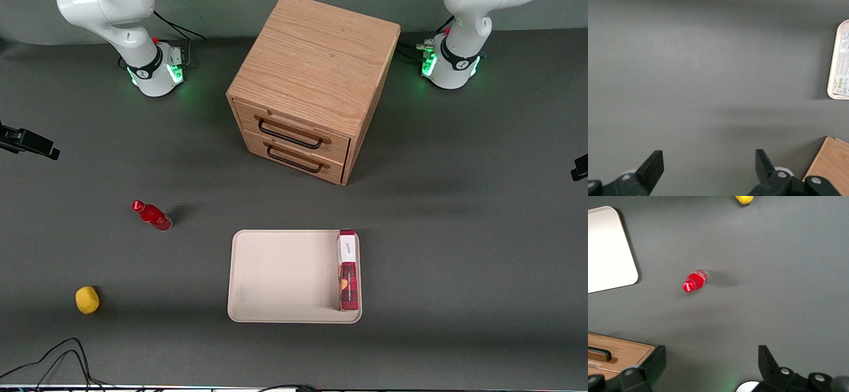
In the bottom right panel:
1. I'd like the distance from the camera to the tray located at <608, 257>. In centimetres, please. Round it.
Approximately 57 centimetres.
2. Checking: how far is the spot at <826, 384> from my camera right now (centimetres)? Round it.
Somewhere near 8 centimetres.
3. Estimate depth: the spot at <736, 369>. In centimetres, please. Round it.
Estimated at 67 centimetres.
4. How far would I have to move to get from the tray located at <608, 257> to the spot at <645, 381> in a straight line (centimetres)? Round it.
64 centimetres
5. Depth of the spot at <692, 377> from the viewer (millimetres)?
The camera is 689 millimetres from the spot at <692, 377>.
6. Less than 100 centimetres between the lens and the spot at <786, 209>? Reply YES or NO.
YES
